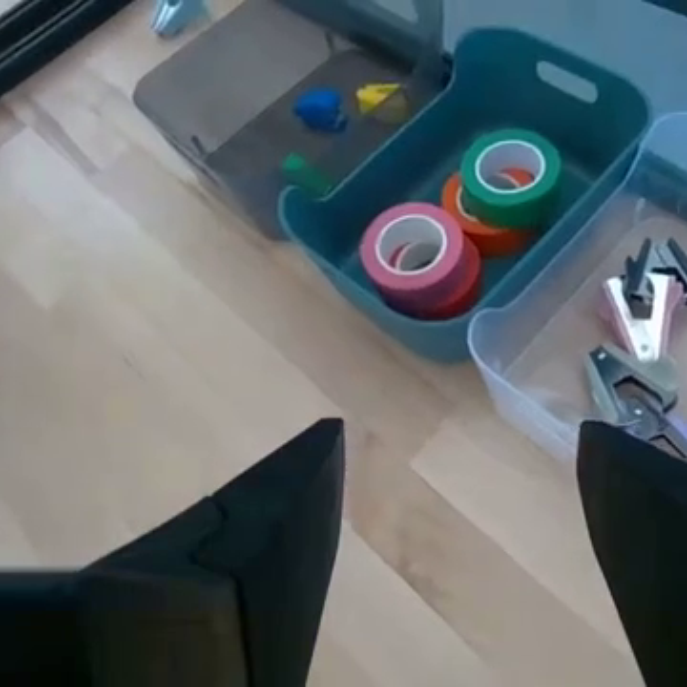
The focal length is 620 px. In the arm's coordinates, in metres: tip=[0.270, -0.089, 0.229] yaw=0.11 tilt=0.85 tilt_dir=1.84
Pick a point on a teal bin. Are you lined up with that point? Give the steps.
Teal bin: at (523, 84)
Going straight down, the gripper lands at: (511, 589)
Error right in the image ≈ 0.033 m
Error up in the image ≈ 0.313 m
Image right, in the arm's axes = (cos(yaw), sin(yaw)) = (cos(0.11), sin(0.11)) = (0.994, 0.110)
Image up, in the arm's axes = (-sin(yaw), cos(yaw)) = (-0.110, 0.994)
Move = error right × image right + error up × image up = 0.033 × (0.994, 0.110) + 0.313 × (-0.110, 0.994) = (-0.002, 0.315) m
Goal = tip + move = (0.270, -0.089) + (-0.002, 0.315) = (0.268, 0.226) m
Length of the move = √((-0.002)² + 0.315²) = 0.315 m
Lined up (within 0.02 m)? 0.315 ≥ 0.02, so no
